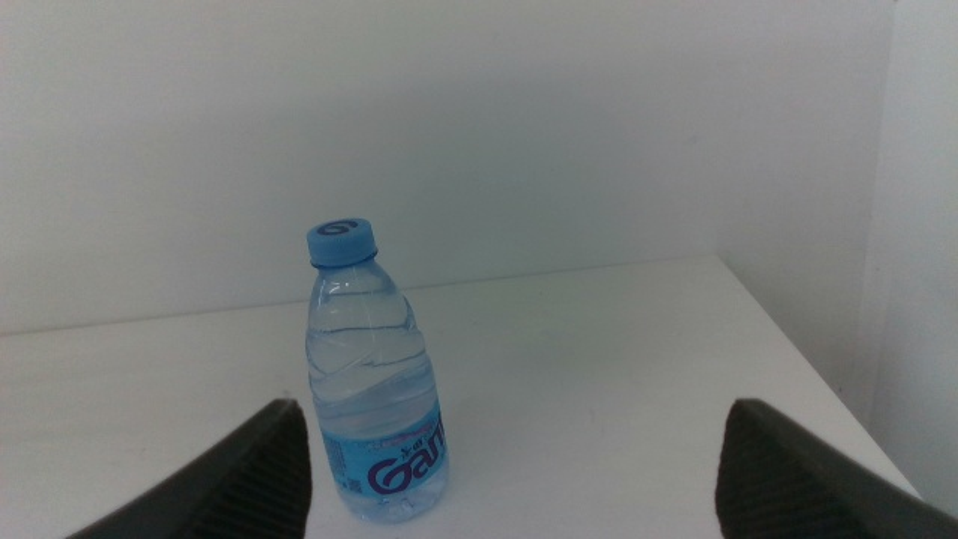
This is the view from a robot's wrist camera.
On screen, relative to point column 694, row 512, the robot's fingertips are higher.
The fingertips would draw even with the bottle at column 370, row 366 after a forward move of 20.3 cm.
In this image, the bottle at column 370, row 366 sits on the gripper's left.
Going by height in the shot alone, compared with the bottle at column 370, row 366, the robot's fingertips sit lower.
